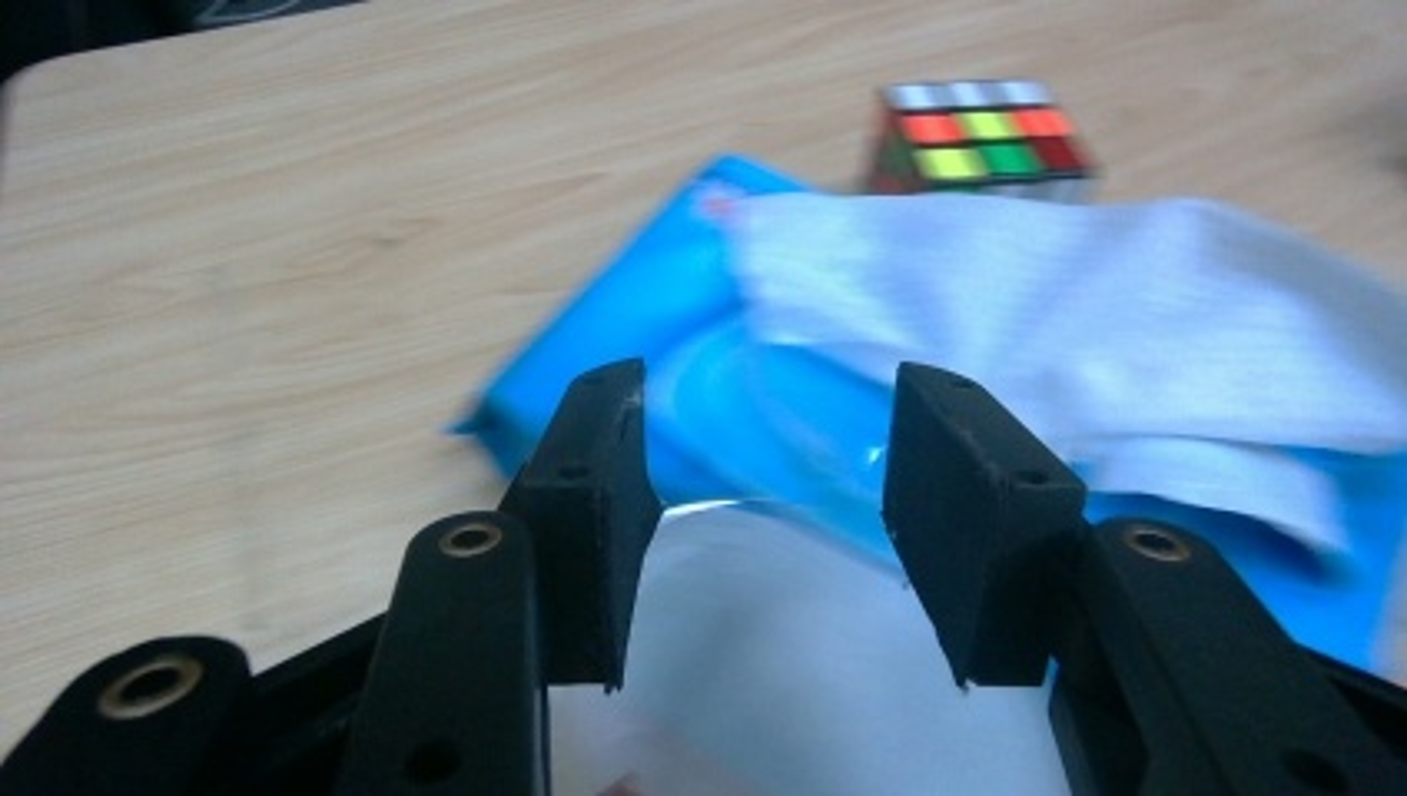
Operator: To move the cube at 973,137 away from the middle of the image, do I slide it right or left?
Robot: right
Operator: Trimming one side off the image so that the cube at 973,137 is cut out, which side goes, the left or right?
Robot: right
